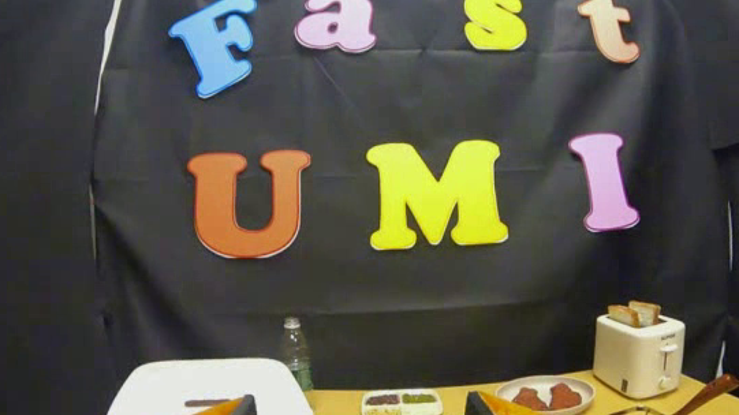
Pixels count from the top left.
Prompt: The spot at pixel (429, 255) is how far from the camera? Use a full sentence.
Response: From the viewpoint of this photo, the spot at pixel (429, 255) is 38.9in away.

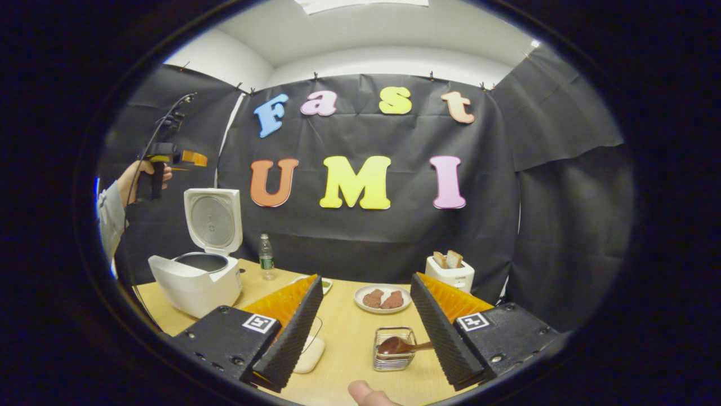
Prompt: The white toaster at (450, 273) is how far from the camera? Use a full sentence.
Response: From the viewpoint of this photo, the white toaster at (450, 273) is 17.8in away.

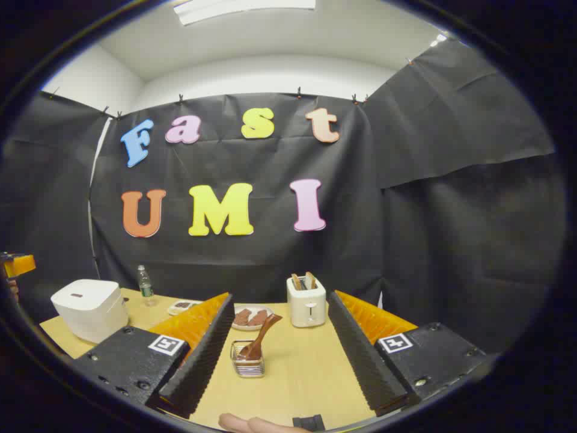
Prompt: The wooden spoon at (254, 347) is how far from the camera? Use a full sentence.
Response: From the viewpoint of this photo, the wooden spoon at (254, 347) is 14.5in away.

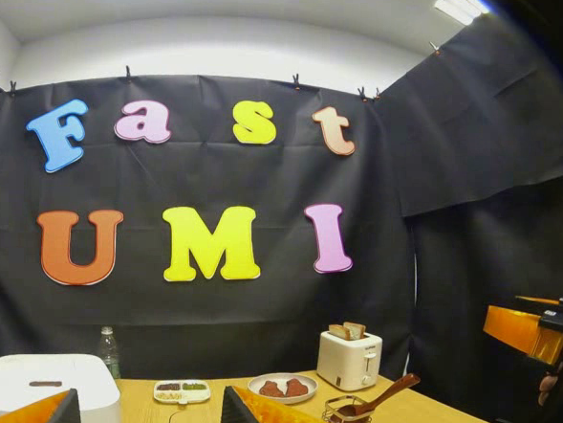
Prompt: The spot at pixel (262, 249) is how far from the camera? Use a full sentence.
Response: From the viewpoint of this photo, the spot at pixel (262, 249) is 41.0in away.

